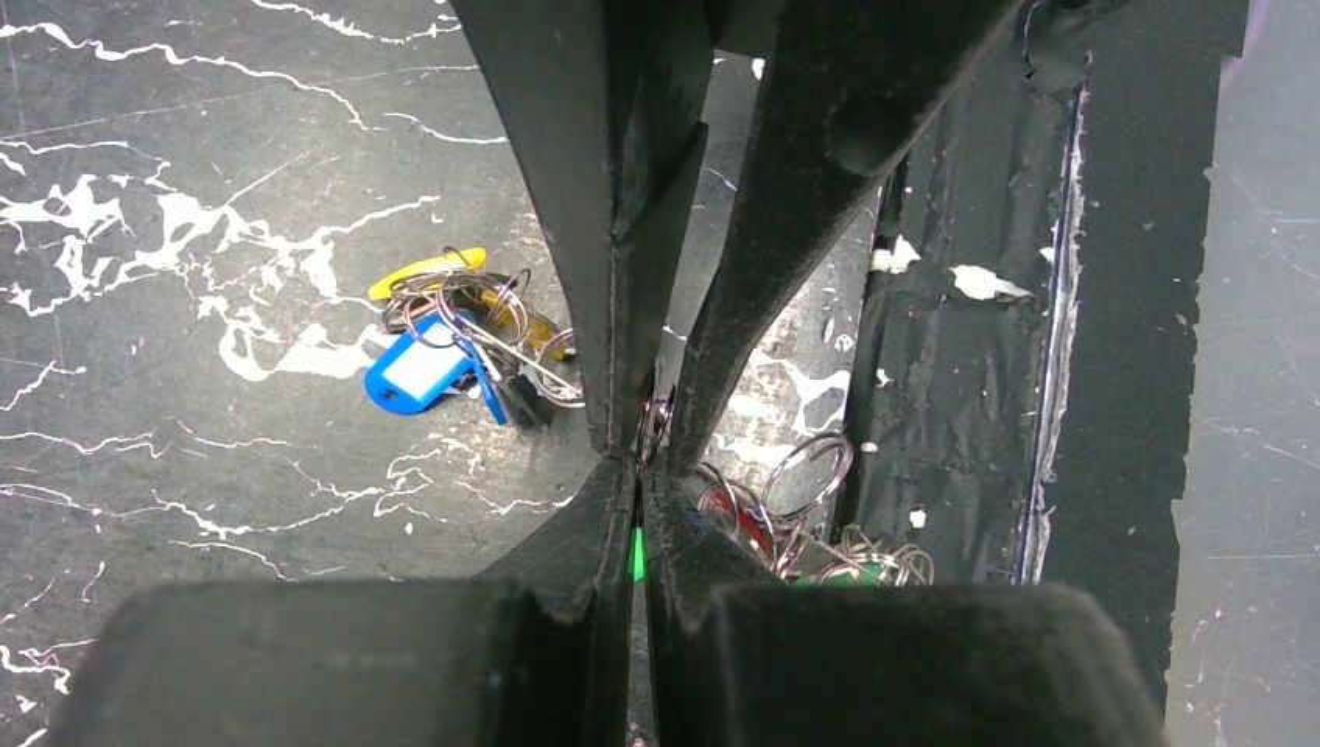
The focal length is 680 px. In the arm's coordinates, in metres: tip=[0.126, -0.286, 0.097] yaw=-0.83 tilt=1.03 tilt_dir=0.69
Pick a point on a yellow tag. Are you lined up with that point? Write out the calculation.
Yellow tag: pixel (469, 257)
Spot straight below the gripper: (622, 468)
Offset right in the image ~ -0.054 m
Offset up in the image ~ 0.073 m
Image right, in the arm's axes = (cos(yaw), sin(yaw)) = (cos(-0.83), sin(-0.83)) = (0.675, -0.738)
Image up, in the arm's axes = (-sin(yaw), cos(yaw)) = (0.738, 0.675)
Move = offset right * image right + offset up * image up = -0.054 * (0.675, -0.738) + 0.073 * (0.738, 0.675) = (0.017, 0.089) m
Goal = tip + move = (0.126, -0.286) + (0.017, 0.089) = (0.143, -0.197) m
Distance to move = sqrt(0.017**2 + 0.089**2) = 0.091 m
Lined up (within 0.02 m)? 0.091 >= 0.02, so no
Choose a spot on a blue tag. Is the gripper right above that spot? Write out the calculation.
Blue tag: pixel (419, 369)
Spot straight below the gripper: (622, 468)
Offset right in the image ~ -0.068 m
Offset up in the image ~ 0.032 m
Image right, in the arm's axes = (cos(yaw), sin(yaw)) = (cos(-0.83), sin(-0.83)) = (0.675, -0.738)
Image up, in the arm's axes = (-sin(yaw), cos(yaw)) = (0.738, 0.675)
Move = offset right * image right + offset up * image up = -0.068 * (0.675, -0.738) + 0.032 * (0.738, 0.675) = (-0.022, 0.072) m
Goal = tip + move = (0.126, -0.286) + (-0.022, 0.072) = (0.104, -0.214) m
Distance to move = sqrt((-0.022)**2 + 0.072**2) = 0.075 m
Lined up (within 0.02 m)? 0.075 >= 0.02, so no
